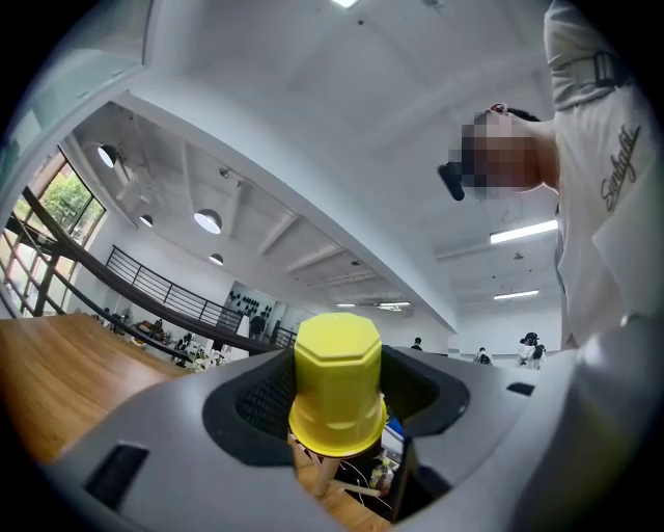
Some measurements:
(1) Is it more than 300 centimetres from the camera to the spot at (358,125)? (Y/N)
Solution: N
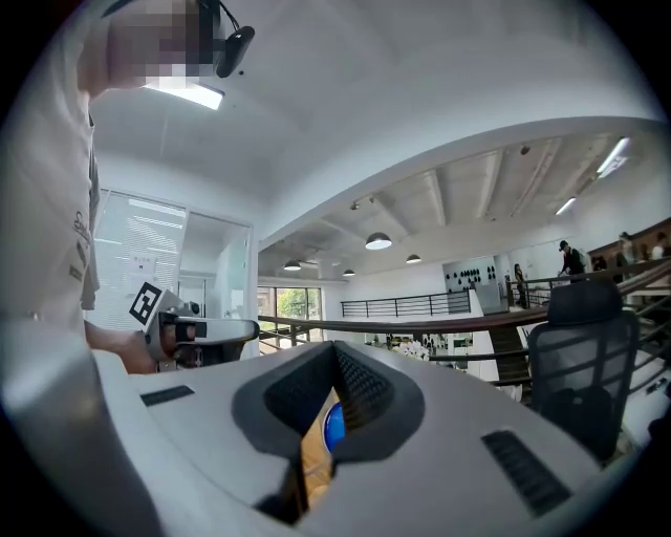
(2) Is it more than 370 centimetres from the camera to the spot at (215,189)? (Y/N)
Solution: N
